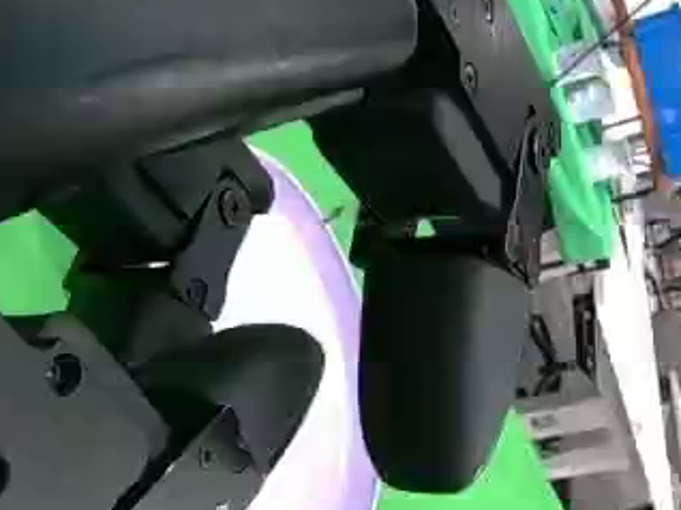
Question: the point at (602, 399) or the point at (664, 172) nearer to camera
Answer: The point at (664, 172).

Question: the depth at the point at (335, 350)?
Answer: 45.6 centimeters.

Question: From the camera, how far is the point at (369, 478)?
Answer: 42.3 centimeters.

